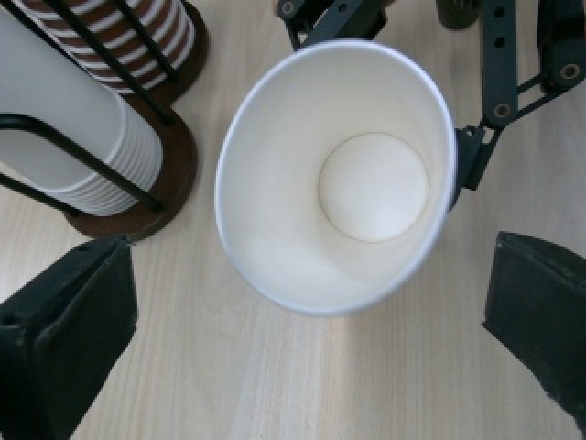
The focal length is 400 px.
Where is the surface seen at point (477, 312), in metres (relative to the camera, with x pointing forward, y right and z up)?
(0.210, 0.096, -0.048)

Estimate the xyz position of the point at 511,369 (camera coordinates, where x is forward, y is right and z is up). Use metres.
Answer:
(0.198, 0.108, -0.074)

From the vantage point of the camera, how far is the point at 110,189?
236mm

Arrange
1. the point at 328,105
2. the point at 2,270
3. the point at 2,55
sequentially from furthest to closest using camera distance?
the point at 2,270 → the point at 2,55 → the point at 328,105

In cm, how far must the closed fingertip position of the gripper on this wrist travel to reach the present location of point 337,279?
2.3

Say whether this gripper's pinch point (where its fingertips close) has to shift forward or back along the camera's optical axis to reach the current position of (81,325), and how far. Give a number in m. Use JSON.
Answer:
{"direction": "back", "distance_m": 0.047}

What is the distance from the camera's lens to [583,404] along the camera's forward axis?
0.069 meters

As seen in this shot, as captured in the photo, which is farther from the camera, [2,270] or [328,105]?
[2,270]

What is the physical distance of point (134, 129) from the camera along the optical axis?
240 millimetres

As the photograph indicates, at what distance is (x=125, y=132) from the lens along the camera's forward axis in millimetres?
230

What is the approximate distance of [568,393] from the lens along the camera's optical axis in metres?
0.072

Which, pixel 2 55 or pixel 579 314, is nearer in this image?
pixel 579 314

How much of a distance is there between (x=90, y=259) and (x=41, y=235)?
0.840ft

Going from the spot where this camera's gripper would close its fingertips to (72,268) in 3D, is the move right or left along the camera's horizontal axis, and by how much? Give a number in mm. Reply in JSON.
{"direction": "left", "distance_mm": 47}

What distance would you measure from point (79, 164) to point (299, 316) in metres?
0.148

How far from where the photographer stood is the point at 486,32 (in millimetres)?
139

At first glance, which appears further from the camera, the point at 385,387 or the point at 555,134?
the point at 555,134

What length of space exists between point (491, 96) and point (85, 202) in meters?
0.224

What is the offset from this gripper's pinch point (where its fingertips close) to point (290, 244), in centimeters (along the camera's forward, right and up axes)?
(2.9, -0.7, -0.1)

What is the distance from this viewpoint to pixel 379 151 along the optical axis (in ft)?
0.493

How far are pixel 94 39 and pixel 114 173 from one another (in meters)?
0.071

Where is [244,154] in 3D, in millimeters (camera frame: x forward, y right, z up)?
(135, -17, 22)

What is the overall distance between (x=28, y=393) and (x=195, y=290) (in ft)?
0.630

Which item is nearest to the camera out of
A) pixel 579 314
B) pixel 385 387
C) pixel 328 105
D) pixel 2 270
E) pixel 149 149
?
pixel 579 314

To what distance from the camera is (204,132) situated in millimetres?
284

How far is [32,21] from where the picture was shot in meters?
0.239

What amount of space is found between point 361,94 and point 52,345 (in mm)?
111
